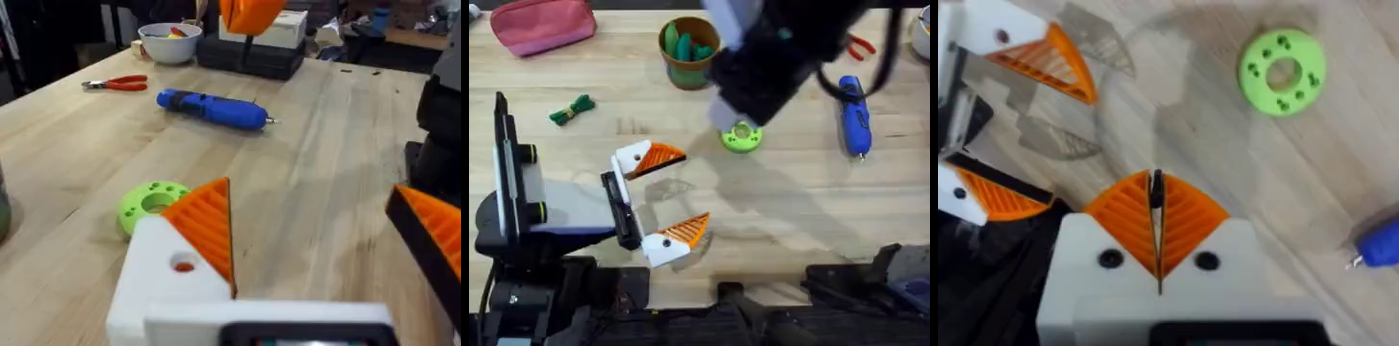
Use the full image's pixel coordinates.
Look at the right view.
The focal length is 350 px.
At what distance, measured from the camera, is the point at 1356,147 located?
428mm

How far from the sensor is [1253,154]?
435 millimetres

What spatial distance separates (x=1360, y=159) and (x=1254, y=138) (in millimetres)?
130

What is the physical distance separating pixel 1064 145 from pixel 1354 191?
367 millimetres

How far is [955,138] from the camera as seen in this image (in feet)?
0.922

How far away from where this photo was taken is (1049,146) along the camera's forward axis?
0.439 m

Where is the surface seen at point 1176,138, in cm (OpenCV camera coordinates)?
(1.0, -4.3, 43.0)

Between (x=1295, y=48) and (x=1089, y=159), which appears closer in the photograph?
(x=1295, y=48)

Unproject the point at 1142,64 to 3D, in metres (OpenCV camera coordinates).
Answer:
(-0.030, -0.123, 0.397)

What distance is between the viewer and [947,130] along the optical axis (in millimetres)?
266

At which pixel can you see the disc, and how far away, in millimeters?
[1281,71], 394 millimeters

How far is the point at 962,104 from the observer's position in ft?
0.902

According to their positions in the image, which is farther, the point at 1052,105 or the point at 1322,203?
the point at 1322,203

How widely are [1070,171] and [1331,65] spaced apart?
0.334 meters

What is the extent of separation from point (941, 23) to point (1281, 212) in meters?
0.410

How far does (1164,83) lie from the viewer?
40.5cm

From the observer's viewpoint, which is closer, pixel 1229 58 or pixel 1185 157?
pixel 1229 58

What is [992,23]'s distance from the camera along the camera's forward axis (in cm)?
21.6
